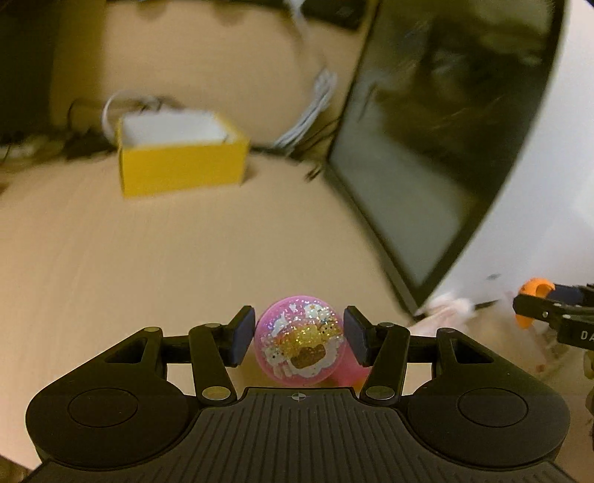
[request] What's the distance from my viewpoint to pixel (208, 176)?
A: 15.7 inches B: 7.5 inches
[reply] A: 15.7 inches
[request] Between pixel (418, 345) and pixel (208, 176), what's the distance?
A: 15.0 inches B: 21.2 inches
[reply] A: 15.0 inches
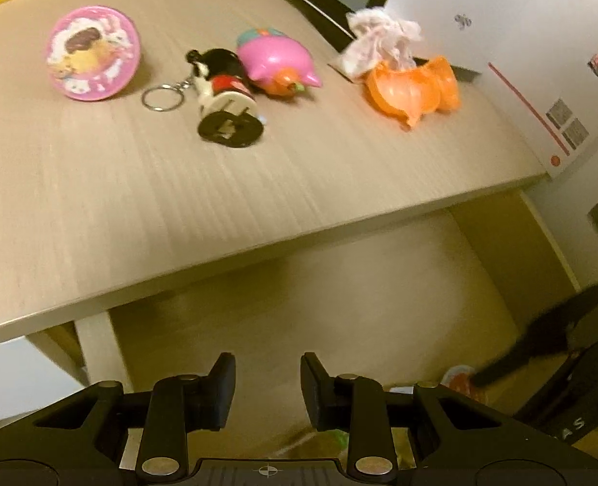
[request] What's the distance from my viewpoint to pixel (501, 475)?
A: 1.9 inches B: 0.5 inches C: 1.0 inches
[reply] A: 1.9 inches
[request] Between pixel (501, 475) and pixel (249, 8), what's the distance?
A: 21.1 inches B: 15.0 inches
[reply] B: 15.0 inches
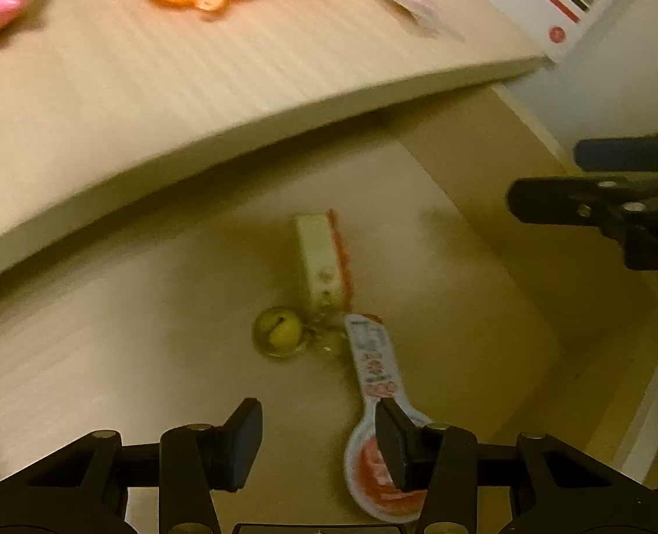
[request] What's the distance from my viewpoint to pixel (537, 400)?
A: 13.7 inches B: 9.4 inches
[reply] B: 9.4 inches
[request] Between pixel (537, 400) and pixel (594, 237), what's the distance?
A: 4.2 inches B: 2.5 inches
[reply] A: 4.2 inches
